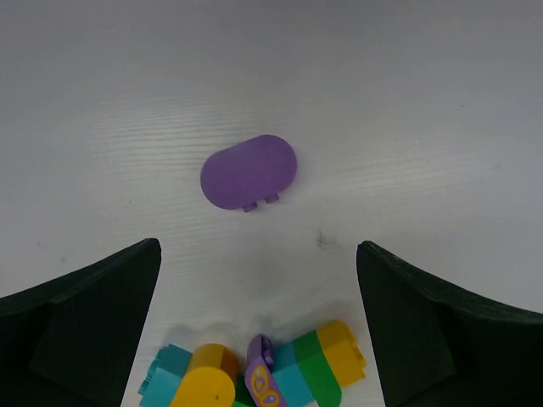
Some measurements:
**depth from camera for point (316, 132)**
around 0.237 m

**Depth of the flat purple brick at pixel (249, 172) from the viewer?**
around 0.207 m

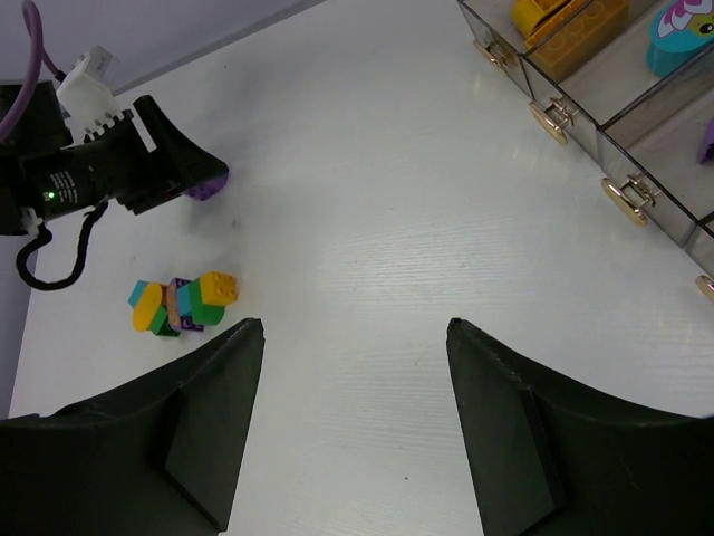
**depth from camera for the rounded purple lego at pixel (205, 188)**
around 0.524 m

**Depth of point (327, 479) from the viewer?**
around 0.386 m

